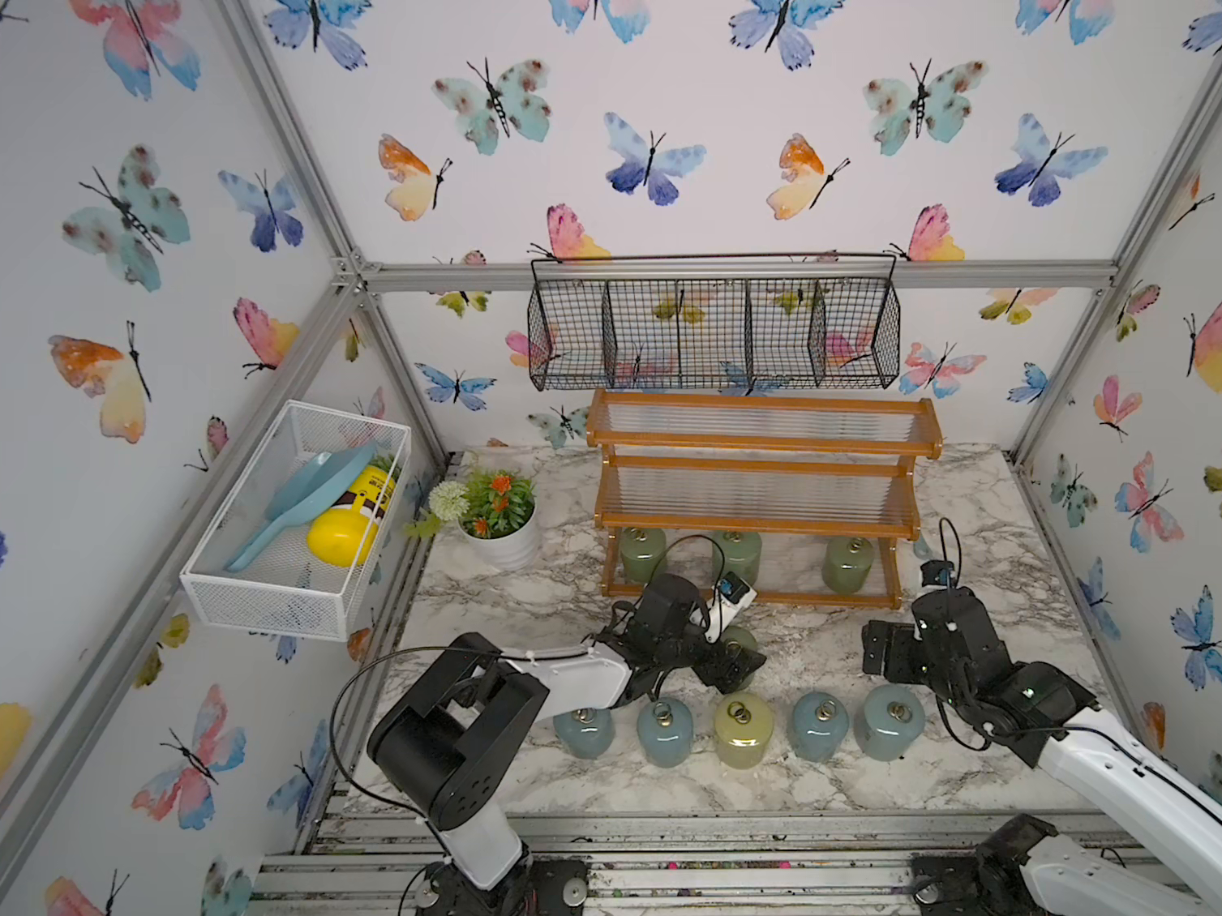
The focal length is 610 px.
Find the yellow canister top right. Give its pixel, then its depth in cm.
(743, 724), 80.1 cm
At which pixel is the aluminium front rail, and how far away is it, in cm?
(751, 873), 77.4 cm
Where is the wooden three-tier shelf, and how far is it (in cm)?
(812, 499), 116.5 cm
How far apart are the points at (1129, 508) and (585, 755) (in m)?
0.91
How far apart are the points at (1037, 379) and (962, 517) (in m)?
0.29
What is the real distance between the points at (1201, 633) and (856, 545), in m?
0.47
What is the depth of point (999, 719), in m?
0.54
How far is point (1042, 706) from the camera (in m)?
0.54
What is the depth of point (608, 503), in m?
0.97
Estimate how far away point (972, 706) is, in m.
0.57
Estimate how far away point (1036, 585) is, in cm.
104.6
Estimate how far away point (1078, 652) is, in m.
0.97
